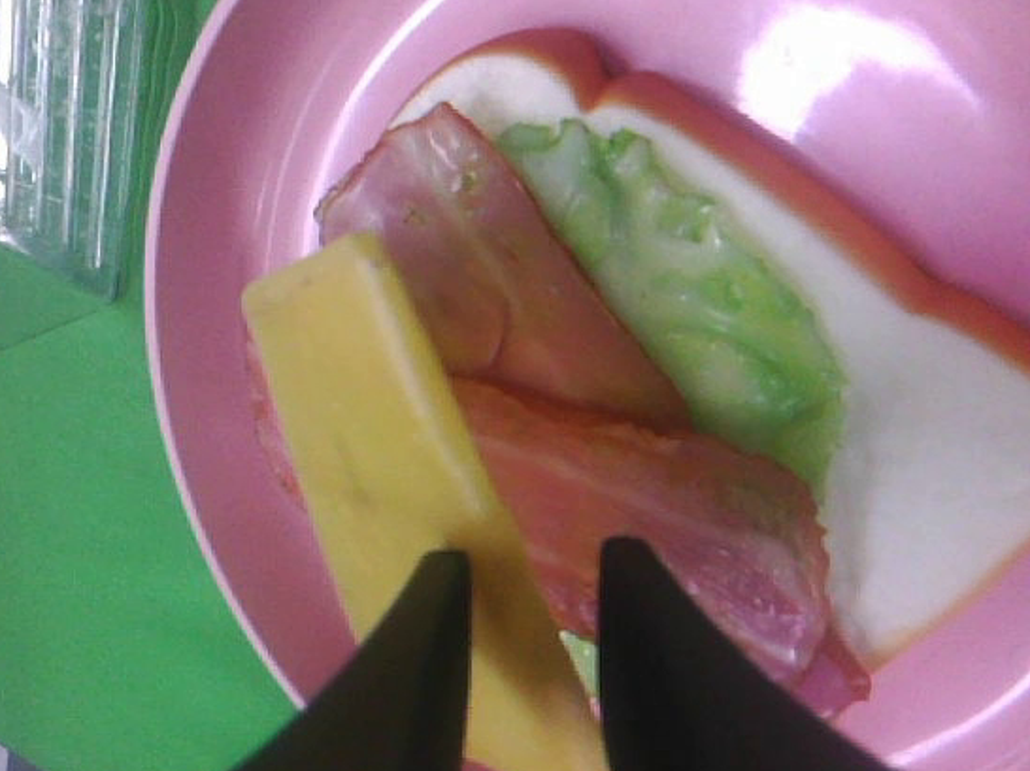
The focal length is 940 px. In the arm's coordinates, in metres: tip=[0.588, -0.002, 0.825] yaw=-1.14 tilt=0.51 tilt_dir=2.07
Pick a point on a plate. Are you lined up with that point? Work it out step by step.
Plate: at (947, 83)
Spot straight below the gripper: (520, 615)
Offset right in the image ≈ 0.032 m
Offset up in the image ≈ 0.061 m
Image right, in the arm's axes = (cos(yaw), sin(yaw)) = (cos(-1.14), sin(-1.14)) = (0.418, -0.909)
Image up, in the arm's axes = (-sin(yaw), cos(yaw)) = (0.909, 0.418)
Move = offset right · image right + offset up · image up = 0.032 · (0.418, -0.909) + 0.061 · (0.909, 0.418) = (0.069, -0.004) m
Target = tip + move = (0.588, -0.002) + (0.069, -0.004) = (0.657, -0.006) m
Length of the move = √(0.069² + (-0.004)²) = 0.069 m
Lined up (within 0.02 m)? 0.069 ≥ 0.02, so no
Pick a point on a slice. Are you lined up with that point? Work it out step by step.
Slice: at (391, 474)
Spot straight below the gripper: (520, 615)
Offset right in the image ≈ -0.022 m
Offset up in the image ≈ 0.012 m
Image right, in the arm's axes = (cos(yaw), sin(yaw)) = (cos(-1.14), sin(-1.14)) = (0.418, -0.909)
Image up, in the arm's axes = (-sin(yaw), cos(yaw)) = (0.909, 0.418)
Move = offset right · image right + offset up · image up = -0.022 · (0.418, -0.909) + 0.012 · (0.909, 0.418) = (0.002, 0.025) m
Target = tip + move = (0.588, -0.002) + (0.002, 0.025) = (0.590, 0.023) m
Length of the move = √(0.002² + 0.025²) = 0.025 m
Lined up (within 0.02 m)? 0.025 ≥ 0.02, so no
